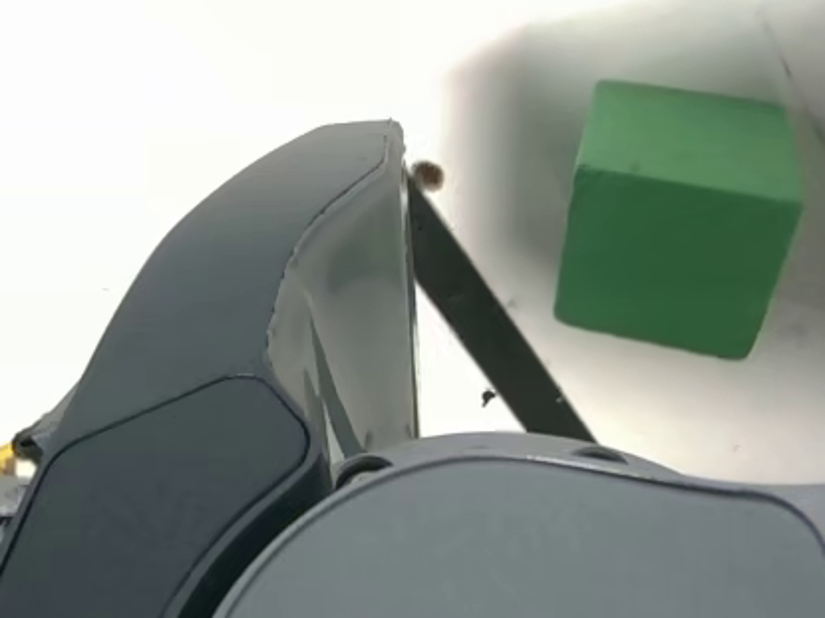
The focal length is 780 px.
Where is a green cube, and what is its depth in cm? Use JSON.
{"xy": [684, 209], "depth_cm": 14.2}
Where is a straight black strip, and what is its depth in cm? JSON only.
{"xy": [450, 279], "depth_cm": 22.2}
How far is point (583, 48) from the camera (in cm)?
17.3
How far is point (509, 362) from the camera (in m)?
0.23
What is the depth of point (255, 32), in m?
0.20
